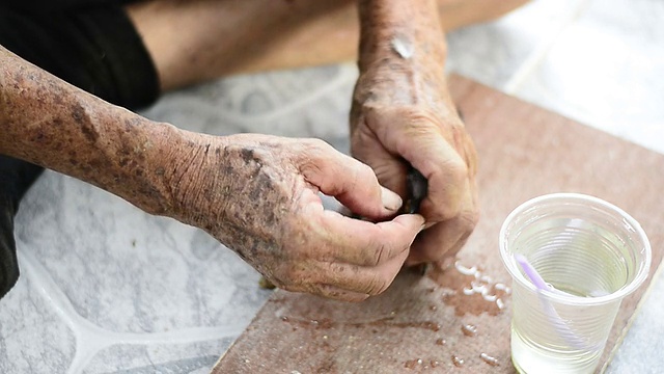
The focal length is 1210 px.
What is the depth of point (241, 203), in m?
0.604
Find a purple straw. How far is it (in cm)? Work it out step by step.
Location: (550, 308)
Edges: (517, 254), (580, 348)
Size in the image = √((580 − 517)² + (348 − 254)²) = 113 px
True size ≈ 5.7 cm
Depth = focal length × true size / size in the image = 1210 × 5.7 / 113 = 61.0 cm
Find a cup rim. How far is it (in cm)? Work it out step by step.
Location: (574, 298)
Edges: (500, 235), (649, 268)
Size in the image = √((649 − 500)² + (268 − 235)²) = 153 px
True size ≈ 7.5 cm
Depth = focal length × true size / size in the image = 1210 × 7.5 / 153 = 59.3 cm
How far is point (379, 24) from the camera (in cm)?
72.7
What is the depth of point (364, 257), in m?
0.610
